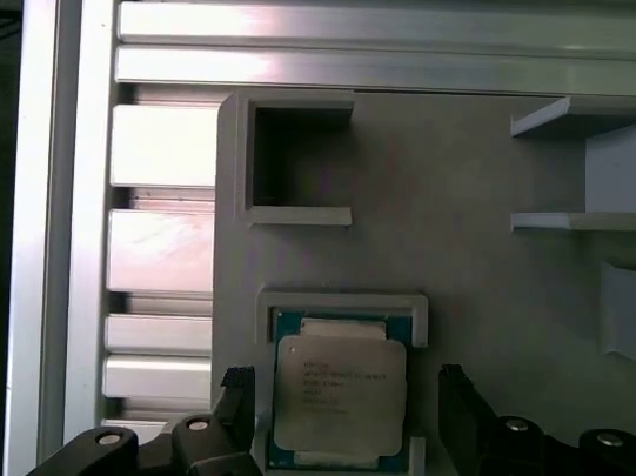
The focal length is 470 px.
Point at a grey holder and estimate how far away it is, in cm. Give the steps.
Position in the image: (633, 179)
Endpoints: (597, 100), (597, 229)
Size in pixels = 229 - 100 = 129 px
Actual size ≈ 3.7 cm
Distance = focal length · actual size / size in pixels = 470 · 3.7 / 129 = 13.5 cm
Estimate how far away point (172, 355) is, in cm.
17.9
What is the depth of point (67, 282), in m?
0.179
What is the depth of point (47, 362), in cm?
17.7
